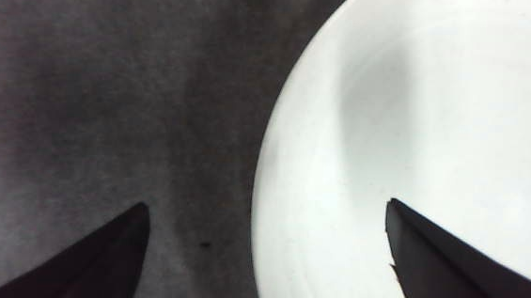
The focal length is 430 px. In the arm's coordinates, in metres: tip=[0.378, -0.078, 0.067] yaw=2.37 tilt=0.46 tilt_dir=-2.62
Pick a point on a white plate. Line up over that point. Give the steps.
White plate: at (431, 129)
Going straight down, the gripper lands at: (265, 204)
Error right in the picture ≈ 0.072 m
Error up in the picture ≈ 0.027 m
Picture right, in the arm's axes = (cos(yaw), sin(yaw)) = (cos(2.37), sin(2.37)) = (-0.717, 0.697)
Picture up, in the arm's axes = (-sin(yaw), cos(yaw)) = (-0.697, -0.717)
Move = error right × picture right + error up × picture up = 0.072 × (-0.717, 0.697) + 0.027 × (-0.697, -0.717) = (-0.070, 0.031) m
Goal = tip + move = (0.378, -0.078) + (-0.070, 0.031) = (0.308, -0.047) m
Length of the move = √((-0.070)² + 0.031²) = 0.077 m
Lined up before the move (within 0.02 m)? 0.077 ≥ 0.02, so no
